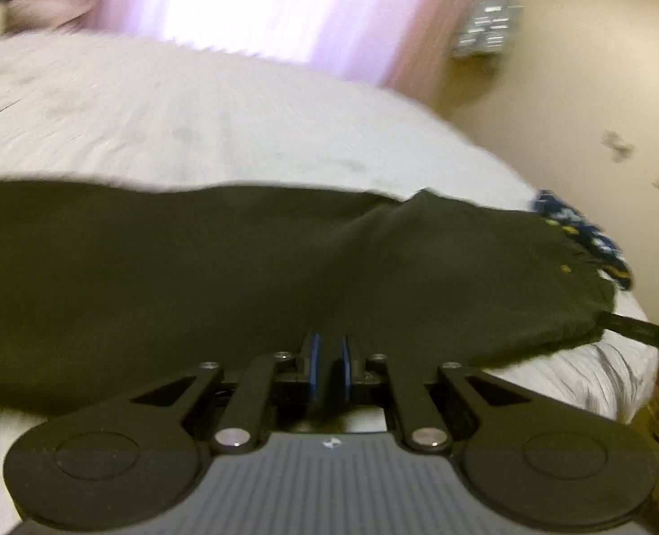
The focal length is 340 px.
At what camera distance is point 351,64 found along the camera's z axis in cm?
144.8

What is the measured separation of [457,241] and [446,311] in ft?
0.338

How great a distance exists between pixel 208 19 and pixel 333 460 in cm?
159.2

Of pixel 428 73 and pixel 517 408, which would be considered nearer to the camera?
pixel 517 408

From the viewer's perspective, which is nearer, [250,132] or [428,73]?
[250,132]

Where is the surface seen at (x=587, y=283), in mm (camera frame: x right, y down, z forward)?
(351, 23, 360)

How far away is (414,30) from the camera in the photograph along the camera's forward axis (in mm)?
1402

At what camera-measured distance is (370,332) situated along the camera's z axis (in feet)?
0.596

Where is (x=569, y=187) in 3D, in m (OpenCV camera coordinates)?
(1.155, -0.384, 1.293)

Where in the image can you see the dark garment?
(247, 265)

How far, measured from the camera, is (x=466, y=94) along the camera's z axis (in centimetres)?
167.5

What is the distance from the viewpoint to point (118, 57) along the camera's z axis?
517mm

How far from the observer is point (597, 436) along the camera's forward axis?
0.157 ft

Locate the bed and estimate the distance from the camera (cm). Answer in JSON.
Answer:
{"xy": [202, 121], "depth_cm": 37.4}

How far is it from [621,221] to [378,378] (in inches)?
66.75

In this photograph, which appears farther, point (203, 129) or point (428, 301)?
point (203, 129)

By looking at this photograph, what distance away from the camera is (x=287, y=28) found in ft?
4.082

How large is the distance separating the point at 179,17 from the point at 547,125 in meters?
1.802

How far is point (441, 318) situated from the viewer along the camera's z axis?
0.211 metres
